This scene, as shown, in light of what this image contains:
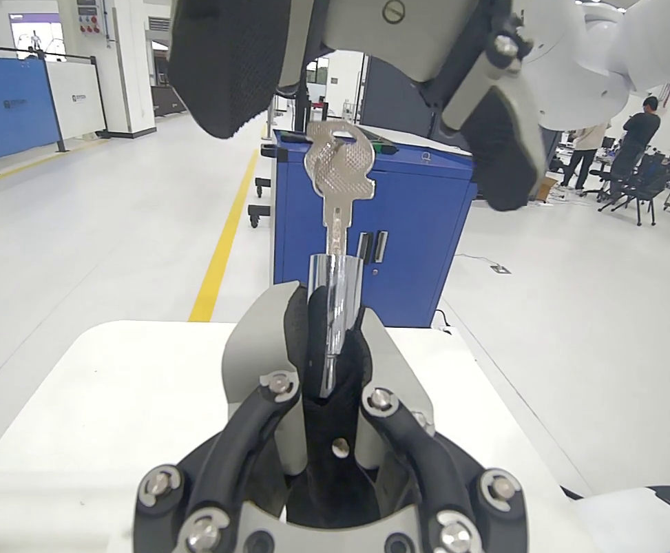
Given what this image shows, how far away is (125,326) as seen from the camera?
48.9 centimetres

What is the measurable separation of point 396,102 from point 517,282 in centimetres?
243.5

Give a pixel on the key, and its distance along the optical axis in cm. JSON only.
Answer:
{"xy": [338, 168], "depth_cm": 12.8}

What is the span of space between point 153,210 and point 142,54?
3.99m

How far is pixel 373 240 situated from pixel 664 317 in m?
2.47

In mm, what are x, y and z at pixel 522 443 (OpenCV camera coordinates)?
(232, 205, 380)

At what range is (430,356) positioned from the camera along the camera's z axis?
20.20 inches

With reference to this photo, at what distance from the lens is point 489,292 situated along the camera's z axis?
2.23 metres

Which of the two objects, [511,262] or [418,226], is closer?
[418,226]

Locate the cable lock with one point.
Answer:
(335, 291)

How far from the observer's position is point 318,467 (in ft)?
0.34

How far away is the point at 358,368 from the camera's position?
0.337 feet

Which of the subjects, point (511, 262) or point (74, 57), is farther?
point (74, 57)

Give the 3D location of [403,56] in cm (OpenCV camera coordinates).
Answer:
(2.8, -8.8, 14.0)

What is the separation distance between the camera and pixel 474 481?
6.9cm

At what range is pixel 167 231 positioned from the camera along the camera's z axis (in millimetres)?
2376

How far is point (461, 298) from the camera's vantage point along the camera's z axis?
2.11 metres

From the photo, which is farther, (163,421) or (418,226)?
(418,226)

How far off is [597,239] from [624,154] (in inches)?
87.77
